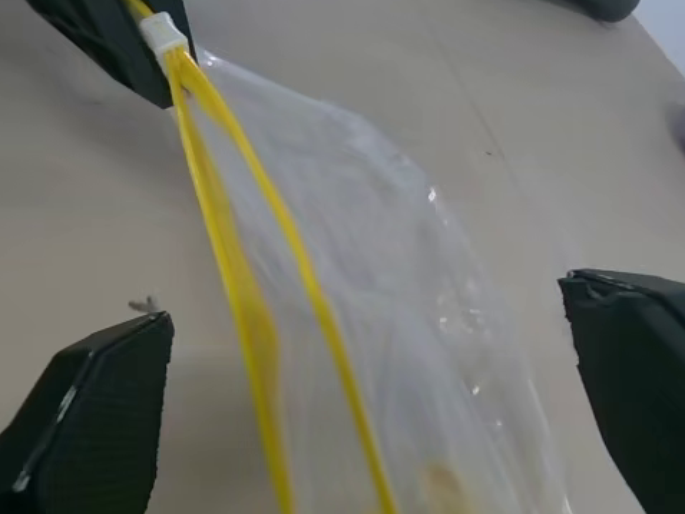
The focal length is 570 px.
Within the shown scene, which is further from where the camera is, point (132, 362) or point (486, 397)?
point (486, 397)

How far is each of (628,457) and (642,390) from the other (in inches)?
0.48

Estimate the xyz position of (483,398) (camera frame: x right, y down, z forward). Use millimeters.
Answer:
(50, 50, 202)

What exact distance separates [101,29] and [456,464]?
0.168 m

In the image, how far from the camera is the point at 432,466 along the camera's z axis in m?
0.178

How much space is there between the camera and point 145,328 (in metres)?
0.091

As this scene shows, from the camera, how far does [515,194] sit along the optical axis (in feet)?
0.971

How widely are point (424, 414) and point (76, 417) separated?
0.139 m

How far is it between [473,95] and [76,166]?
0.241 metres

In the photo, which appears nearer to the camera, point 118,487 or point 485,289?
point 118,487

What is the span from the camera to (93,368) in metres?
0.071

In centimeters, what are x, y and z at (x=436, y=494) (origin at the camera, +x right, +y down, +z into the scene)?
(2.9, 7.3, 17.3)

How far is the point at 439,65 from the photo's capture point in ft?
1.109

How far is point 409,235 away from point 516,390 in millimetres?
71

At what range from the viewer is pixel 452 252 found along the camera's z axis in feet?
0.772

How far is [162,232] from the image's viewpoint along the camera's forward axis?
0.176 metres

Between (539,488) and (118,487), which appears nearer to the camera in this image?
(118,487)

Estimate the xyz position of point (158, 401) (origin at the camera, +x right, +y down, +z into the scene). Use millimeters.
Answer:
(-31, 24, 92)

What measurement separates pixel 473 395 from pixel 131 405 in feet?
0.476

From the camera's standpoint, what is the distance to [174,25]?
0.160m

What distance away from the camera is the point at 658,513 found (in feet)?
0.246

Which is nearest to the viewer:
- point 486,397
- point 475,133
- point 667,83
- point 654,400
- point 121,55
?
point 654,400

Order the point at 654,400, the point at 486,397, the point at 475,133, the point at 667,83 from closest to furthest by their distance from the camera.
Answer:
the point at 654,400, the point at 486,397, the point at 475,133, the point at 667,83
